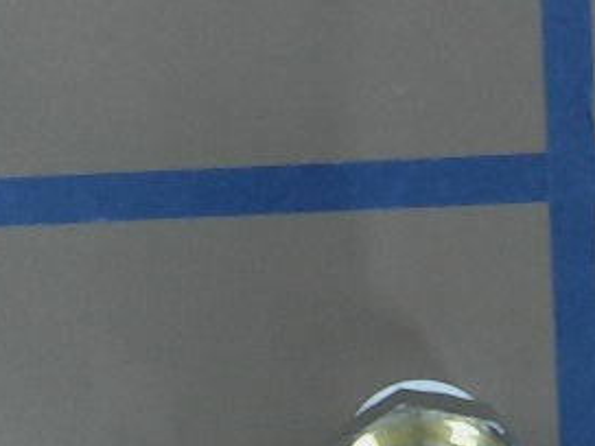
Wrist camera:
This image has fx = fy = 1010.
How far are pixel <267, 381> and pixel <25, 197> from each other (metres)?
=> 0.063 metres
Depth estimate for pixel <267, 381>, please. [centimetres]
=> 21.3 centimetres
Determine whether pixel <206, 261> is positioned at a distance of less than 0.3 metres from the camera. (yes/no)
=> Yes
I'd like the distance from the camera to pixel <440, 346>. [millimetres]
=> 209 millimetres
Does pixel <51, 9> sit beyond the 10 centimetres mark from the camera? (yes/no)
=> Yes
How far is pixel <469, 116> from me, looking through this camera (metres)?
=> 0.203 metres
